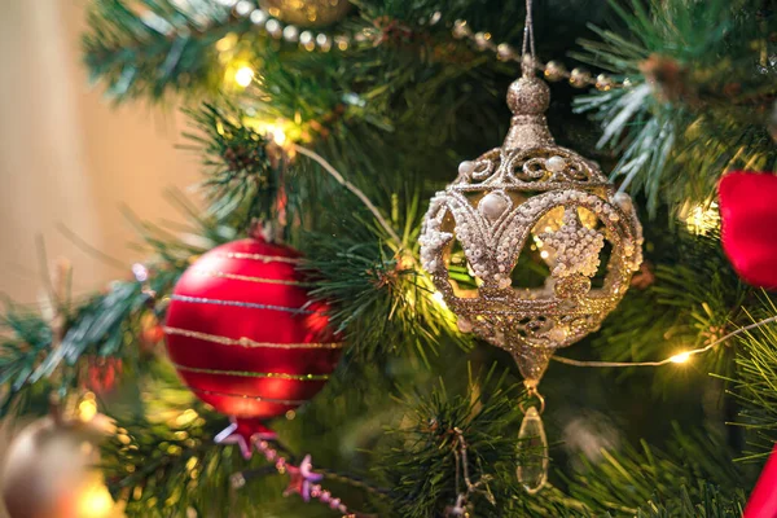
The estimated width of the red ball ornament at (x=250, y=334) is 7.5 cm.
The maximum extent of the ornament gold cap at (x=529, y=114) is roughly 2.6 cm.
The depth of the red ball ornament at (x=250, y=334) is 42.0 cm.
